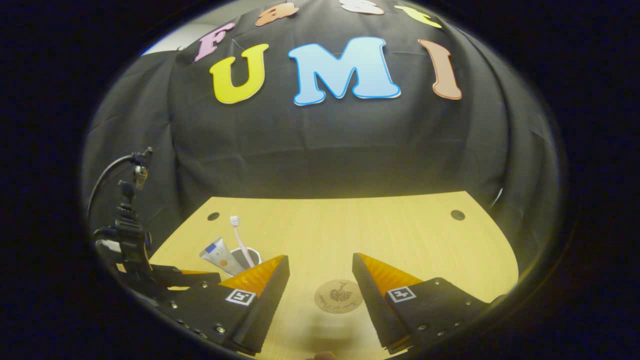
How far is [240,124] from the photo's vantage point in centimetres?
55.1

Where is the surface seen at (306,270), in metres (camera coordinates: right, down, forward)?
(-0.030, 0.203, 0.291)

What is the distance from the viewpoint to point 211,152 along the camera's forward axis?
61.6cm

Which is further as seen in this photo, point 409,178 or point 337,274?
point 409,178

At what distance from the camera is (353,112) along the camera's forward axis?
45.8 cm

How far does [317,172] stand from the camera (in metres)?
0.589

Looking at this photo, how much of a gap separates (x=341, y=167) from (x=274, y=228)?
1.048 ft

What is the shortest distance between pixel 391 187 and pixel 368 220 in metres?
0.198

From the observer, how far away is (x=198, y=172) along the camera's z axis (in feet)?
2.210

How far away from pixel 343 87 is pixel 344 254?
1.776ft

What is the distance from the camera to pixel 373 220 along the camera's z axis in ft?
1.391

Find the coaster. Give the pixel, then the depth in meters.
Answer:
(338, 296), 0.223 meters

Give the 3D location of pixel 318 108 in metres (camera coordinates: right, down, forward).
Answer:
(-0.007, -0.288, 0.479)

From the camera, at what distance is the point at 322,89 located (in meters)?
0.447

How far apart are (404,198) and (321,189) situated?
0.314 metres

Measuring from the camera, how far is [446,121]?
381 millimetres

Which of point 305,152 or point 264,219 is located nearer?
point 264,219

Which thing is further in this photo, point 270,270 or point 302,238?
point 302,238
